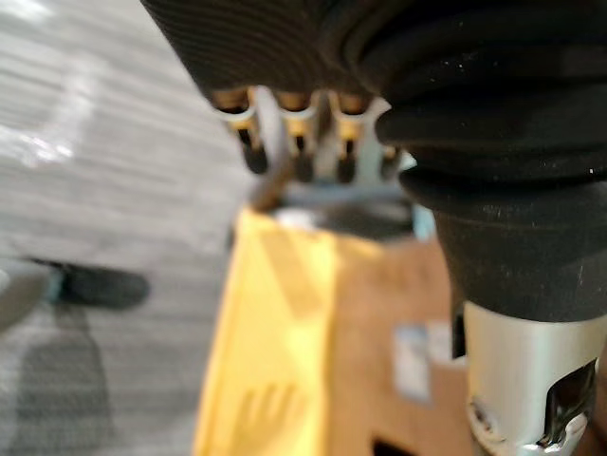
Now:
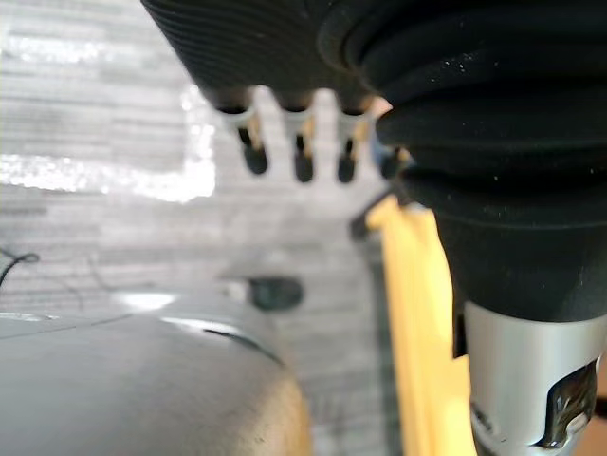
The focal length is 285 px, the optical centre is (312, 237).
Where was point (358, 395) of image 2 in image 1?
[181, 420]
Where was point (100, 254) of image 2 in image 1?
out of view
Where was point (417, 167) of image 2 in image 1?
on the gripper
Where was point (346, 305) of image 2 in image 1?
[197, 315]
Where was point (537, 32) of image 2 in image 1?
on the gripper
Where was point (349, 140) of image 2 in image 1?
on the gripper
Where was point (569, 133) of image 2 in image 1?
on the gripper
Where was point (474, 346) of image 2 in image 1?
on the gripper
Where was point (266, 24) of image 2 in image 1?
on the gripper
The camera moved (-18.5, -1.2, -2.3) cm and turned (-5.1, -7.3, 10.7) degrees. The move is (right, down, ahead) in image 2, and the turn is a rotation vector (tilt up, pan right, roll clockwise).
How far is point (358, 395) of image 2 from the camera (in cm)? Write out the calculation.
Same point in image 1: (181, 420)
Lens distortion: small
With the camera's turn undone = (181, 420) rotated by (5.1, 7.3, -10.7) degrees = (258, 395)
Shift in x = 258 - 358 = -100 px
Pixels from centre = 258 - 312 = -54 px
Depth = (focal length * move right - pixels from centre * move ahead) / shift = (285 * (-18.5) - (-54) * (-2.3)) / (-100) = (-5272.5 - 124.2) / (-100) = -5396.7 / (-100) = 54.0 cm
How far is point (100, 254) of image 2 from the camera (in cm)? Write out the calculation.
Same point in image 1: out of view, so can't triangulate
Depth: about 49.5 cm
